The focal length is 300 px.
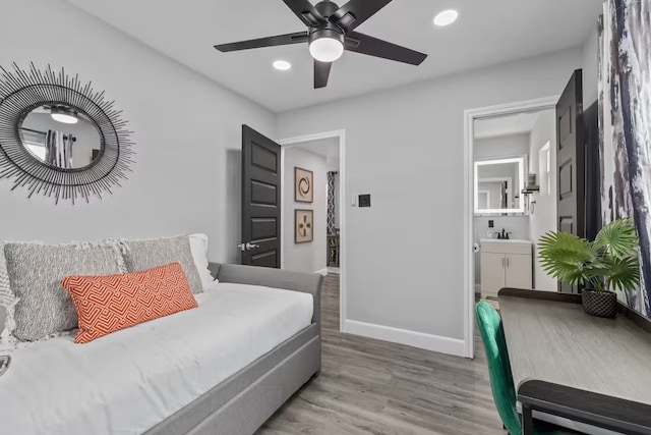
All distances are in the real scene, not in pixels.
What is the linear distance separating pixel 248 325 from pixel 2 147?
1605 millimetres

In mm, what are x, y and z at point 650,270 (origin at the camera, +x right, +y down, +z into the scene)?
(1263, 206, 1147)

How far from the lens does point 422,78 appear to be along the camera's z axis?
2.76 metres

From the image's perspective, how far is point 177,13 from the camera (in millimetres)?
1900

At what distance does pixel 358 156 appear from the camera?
10.2ft

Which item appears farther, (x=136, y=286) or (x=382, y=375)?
(x=382, y=375)

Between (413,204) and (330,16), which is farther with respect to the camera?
(413,204)

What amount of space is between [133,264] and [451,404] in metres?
2.22

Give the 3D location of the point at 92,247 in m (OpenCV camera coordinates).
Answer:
(-1.38, 0.17, 1.75)

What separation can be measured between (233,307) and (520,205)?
14.9ft

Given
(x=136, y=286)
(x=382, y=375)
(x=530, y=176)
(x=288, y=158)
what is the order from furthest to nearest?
(x=288, y=158) > (x=530, y=176) > (x=382, y=375) > (x=136, y=286)

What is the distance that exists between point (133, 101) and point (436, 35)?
7.36 feet

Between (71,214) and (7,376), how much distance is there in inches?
43.4

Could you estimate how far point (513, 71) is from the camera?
97.2 inches

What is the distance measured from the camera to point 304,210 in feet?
18.1

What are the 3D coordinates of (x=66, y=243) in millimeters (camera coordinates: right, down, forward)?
(-1543, 158, 1760)

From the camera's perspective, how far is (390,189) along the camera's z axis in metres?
2.95

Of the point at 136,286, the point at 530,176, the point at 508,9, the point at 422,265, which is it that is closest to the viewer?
the point at 136,286

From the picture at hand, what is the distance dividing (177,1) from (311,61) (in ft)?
3.39

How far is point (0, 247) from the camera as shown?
142cm

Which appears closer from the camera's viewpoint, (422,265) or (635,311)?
(635,311)

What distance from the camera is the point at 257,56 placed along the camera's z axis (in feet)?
7.81

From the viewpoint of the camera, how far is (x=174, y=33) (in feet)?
6.88
